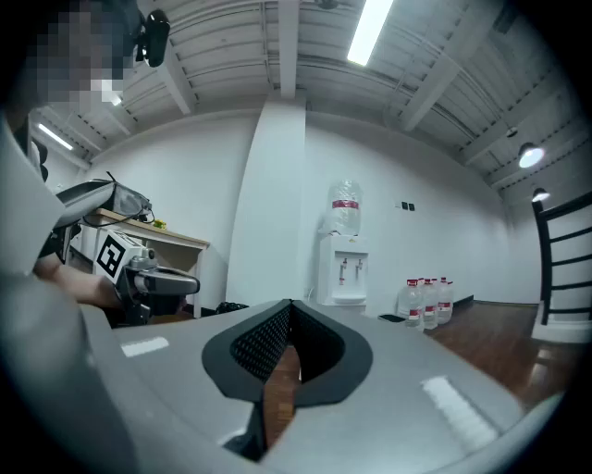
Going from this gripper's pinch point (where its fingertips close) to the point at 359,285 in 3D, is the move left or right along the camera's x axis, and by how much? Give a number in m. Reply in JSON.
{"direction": "right", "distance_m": 0.459}

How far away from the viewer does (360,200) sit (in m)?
1.010

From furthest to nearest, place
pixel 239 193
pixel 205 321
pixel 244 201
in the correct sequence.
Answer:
1. pixel 239 193
2. pixel 244 201
3. pixel 205 321

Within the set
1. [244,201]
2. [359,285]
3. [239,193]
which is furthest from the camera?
[239,193]

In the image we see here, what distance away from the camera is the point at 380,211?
1435 mm

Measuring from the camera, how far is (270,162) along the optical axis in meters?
1.218

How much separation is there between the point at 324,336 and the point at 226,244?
139.9cm

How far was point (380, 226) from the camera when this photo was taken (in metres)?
1.398

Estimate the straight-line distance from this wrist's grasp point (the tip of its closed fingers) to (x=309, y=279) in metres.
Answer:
1.227

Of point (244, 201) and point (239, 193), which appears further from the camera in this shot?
point (239, 193)

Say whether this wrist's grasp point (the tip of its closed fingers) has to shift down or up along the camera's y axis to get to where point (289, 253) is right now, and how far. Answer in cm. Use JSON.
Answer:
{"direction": "down", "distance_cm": 10.4}

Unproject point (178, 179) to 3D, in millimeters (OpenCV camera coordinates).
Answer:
(-1493, -698, 1435)

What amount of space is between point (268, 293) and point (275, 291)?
0.177 ft

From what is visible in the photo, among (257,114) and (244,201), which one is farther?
(257,114)

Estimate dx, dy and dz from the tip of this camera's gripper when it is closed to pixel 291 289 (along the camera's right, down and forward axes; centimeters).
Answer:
(0.0, 37.3, 89.1)

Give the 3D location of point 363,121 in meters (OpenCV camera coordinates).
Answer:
(1.063, -1.679, 1.632)

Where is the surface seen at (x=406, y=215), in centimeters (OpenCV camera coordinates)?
(141.7, -21.8, 143.8)

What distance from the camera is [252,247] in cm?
105.2

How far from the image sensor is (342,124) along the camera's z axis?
1.671 metres

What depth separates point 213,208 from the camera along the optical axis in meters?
1.366

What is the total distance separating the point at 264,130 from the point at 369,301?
6.959 ft

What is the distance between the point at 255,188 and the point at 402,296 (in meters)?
1.803

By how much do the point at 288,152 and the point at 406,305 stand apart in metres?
1.922

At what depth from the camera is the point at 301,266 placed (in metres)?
1.285

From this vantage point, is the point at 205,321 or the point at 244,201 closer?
the point at 205,321

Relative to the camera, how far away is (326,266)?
91.9cm

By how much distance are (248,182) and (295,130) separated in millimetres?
811
